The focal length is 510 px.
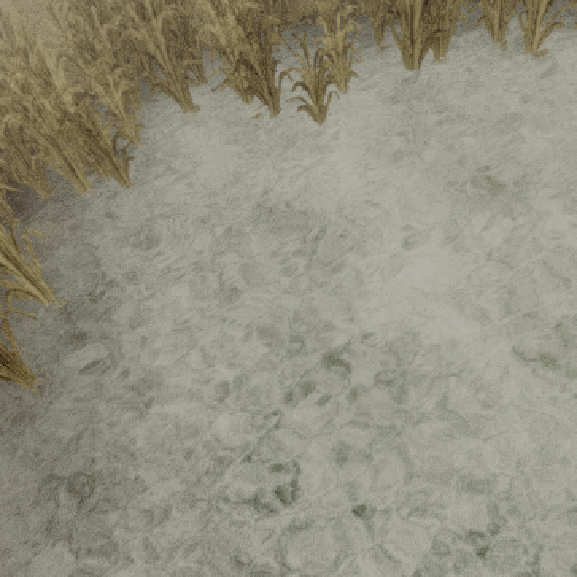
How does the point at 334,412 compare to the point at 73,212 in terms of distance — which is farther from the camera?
the point at 73,212

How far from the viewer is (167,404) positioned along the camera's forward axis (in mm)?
4885

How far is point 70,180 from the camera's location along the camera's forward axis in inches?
282

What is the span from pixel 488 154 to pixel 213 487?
486 cm

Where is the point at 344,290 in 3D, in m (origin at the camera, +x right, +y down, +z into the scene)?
(0.60, 0.04, 5.35)

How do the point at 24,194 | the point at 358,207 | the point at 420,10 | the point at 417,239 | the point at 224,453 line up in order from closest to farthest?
1. the point at 224,453
2. the point at 417,239
3. the point at 358,207
4. the point at 420,10
5. the point at 24,194

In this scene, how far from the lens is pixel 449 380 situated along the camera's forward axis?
4.44 meters

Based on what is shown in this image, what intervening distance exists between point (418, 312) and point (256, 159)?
3.33 meters

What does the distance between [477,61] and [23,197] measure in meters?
6.65

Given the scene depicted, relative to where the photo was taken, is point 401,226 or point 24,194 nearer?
point 401,226

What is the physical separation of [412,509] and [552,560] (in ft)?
3.42

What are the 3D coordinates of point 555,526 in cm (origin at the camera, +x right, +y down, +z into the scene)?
(199, 178, 348)

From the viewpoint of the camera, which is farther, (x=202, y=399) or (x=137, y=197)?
(x=137, y=197)

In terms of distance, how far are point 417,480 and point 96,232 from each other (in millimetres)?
5043

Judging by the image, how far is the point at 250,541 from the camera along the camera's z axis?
388 centimetres

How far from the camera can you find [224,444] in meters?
4.48

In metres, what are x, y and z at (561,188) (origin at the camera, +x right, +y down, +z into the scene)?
(3.01, -1.08, 5.56)

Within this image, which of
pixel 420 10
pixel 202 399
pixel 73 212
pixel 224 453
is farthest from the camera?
pixel 73 212

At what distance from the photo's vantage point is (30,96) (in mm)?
6379

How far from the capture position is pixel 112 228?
6.80 metres

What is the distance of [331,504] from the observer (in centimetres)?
394

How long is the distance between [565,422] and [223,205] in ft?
15.1

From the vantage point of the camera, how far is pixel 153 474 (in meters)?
4.43
